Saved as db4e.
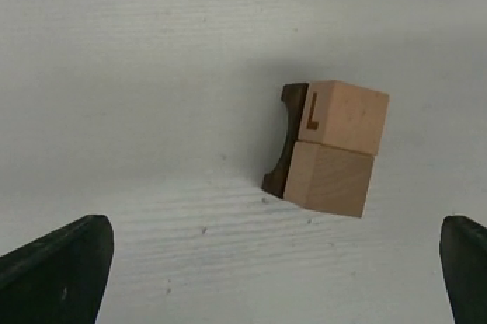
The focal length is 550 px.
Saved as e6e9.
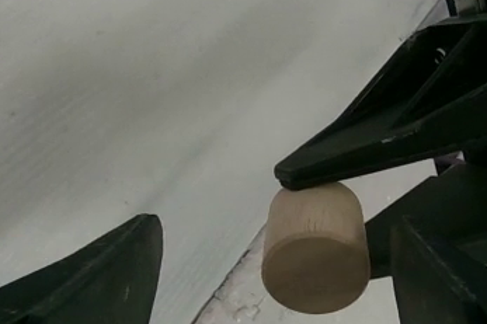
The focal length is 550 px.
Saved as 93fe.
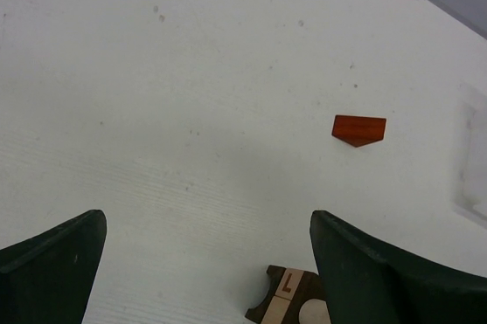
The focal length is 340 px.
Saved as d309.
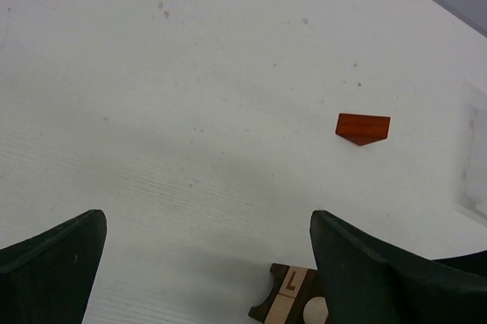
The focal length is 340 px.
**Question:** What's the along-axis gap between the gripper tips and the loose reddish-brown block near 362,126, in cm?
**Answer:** 24.4 centimetres

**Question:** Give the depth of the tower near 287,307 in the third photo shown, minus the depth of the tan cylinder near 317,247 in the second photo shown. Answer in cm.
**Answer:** 14.8 centimetres

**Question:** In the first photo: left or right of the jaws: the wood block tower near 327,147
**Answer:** right

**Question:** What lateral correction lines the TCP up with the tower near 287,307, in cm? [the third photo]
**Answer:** 6.5 centimetres right

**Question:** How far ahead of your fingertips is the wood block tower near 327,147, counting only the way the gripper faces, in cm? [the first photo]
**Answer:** 8.9 centimetres

